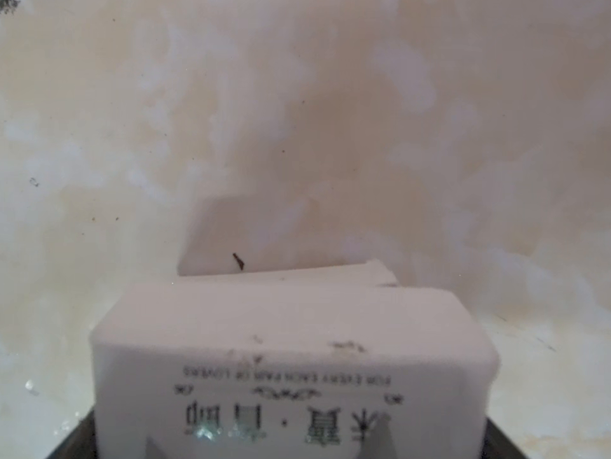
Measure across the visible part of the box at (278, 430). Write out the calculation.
Physical span ≈ 7.2 cm
Opposite edges: (97, 430), (483, 430)
Apparent span = 483 - 97 = 386 px
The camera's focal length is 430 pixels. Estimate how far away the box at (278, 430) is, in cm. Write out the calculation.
Depth = focal length * physical span / apparent span = 430 * 7.2 / 386 = 8.0 cm
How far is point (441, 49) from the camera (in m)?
0.141
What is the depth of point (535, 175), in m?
0.139
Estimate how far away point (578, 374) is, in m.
0.139
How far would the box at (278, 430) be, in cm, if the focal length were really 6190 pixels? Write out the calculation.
Depth = focal length * physical span / apparent span = 6190 * 7.2 / 386 = 115.5 cm
